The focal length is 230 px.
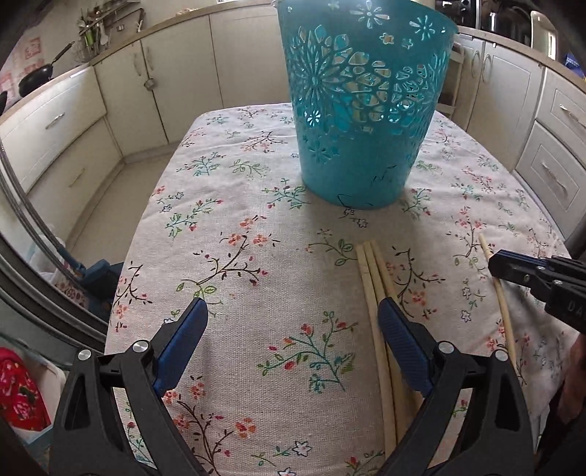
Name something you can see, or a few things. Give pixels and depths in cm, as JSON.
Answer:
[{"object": "tablecloth", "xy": [234, 219], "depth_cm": 17.3}, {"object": "basket", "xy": [362, 121], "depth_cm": 11.7}]

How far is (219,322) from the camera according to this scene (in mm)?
121

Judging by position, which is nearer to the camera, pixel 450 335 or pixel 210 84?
pixel 450 335

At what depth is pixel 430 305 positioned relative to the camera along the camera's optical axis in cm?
12.0

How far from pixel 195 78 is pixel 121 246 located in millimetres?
841

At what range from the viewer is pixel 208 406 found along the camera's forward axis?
3.46 inches

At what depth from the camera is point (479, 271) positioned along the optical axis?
13.1 cm

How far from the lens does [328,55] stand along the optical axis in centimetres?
9.1

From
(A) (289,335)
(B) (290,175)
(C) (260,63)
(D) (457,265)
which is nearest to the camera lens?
(A) (289,335)

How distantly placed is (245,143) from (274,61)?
34.92 inches

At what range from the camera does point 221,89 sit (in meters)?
0.893

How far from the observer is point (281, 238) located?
0.161 metres

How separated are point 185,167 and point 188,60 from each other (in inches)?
38.77

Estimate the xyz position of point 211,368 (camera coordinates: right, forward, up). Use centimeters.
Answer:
(-4.3, 10.2, -7.1)

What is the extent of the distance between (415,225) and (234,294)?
148mm

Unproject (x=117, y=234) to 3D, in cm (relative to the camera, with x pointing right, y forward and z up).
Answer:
(-74.7, 76.1, 1.4)

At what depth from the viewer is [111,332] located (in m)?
0.109

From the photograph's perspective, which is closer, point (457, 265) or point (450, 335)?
point (450, 335)
